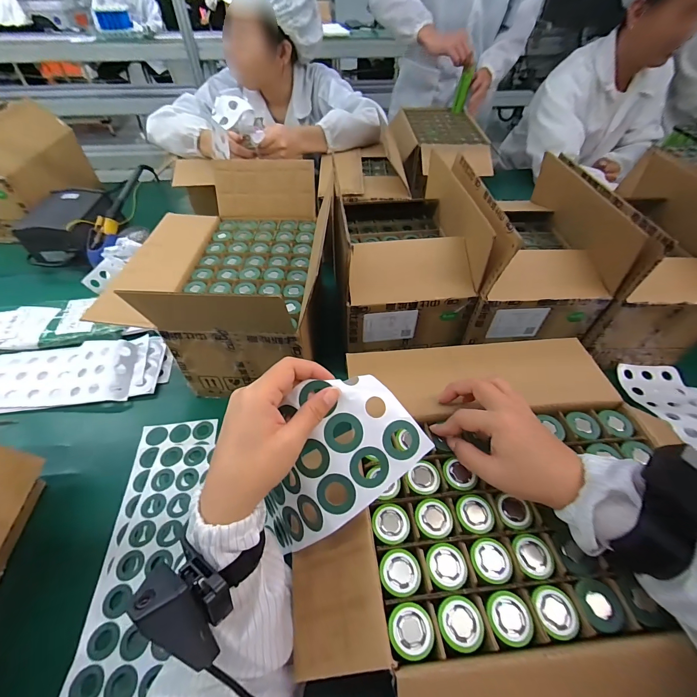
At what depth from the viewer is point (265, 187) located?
2.025 feet

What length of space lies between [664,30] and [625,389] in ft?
2.806

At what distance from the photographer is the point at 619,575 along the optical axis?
0.271 meters

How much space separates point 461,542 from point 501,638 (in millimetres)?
63

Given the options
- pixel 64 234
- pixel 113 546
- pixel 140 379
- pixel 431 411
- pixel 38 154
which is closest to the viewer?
pixel 431 411

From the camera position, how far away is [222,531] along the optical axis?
9.10 inches

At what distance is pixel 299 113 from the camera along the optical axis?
3.158 ft

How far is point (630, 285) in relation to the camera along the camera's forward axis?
0.453 metres

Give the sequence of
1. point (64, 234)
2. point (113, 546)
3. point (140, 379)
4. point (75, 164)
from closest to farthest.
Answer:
point (113, 546) → point (140, 379) → point (64, 234) → point (75, 164)

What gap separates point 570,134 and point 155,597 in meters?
1.224

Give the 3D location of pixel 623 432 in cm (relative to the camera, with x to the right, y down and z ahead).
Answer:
(28.2, 8.6, 35.0)

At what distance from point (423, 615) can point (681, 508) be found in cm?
19.5

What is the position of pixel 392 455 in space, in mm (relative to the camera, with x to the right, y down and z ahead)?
(36, 87, 279)

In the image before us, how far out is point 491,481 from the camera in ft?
0.962

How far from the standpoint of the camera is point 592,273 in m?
0.499

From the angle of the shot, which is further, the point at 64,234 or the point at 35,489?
the point at 64,234

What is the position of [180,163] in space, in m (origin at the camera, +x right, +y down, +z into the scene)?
(-0.381, -0.418, 0.773)

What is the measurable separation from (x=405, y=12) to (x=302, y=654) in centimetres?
127.0

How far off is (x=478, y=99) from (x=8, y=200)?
47.54 inches

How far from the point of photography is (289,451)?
0.246 meters

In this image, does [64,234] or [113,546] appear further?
[64,234]

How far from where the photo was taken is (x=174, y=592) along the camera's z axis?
0.206 meters

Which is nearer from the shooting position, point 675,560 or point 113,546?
point 675,560
